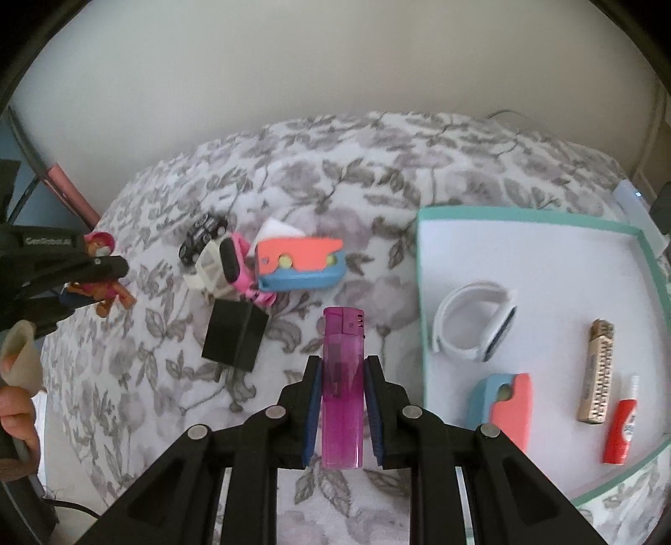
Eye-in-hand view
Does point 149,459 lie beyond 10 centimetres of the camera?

yes

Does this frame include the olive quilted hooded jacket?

no

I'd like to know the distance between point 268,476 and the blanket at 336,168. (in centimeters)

about 30.3 centimetres

